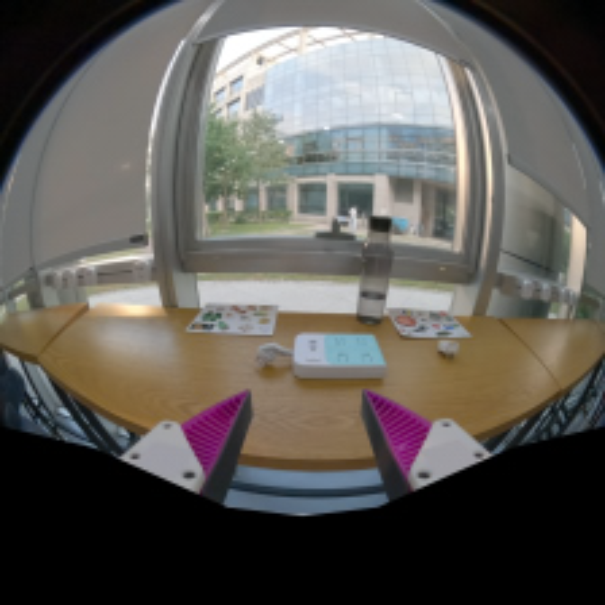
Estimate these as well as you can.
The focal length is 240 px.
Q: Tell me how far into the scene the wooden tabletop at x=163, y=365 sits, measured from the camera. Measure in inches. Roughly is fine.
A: 15 inches or so.
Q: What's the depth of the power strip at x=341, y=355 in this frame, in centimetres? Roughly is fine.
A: 39 centimetres.
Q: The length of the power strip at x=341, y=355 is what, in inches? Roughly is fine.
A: Roughly 6 inches.
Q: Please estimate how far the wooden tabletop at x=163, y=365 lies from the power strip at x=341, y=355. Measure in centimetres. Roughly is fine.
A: Roughly 33 centimetres.
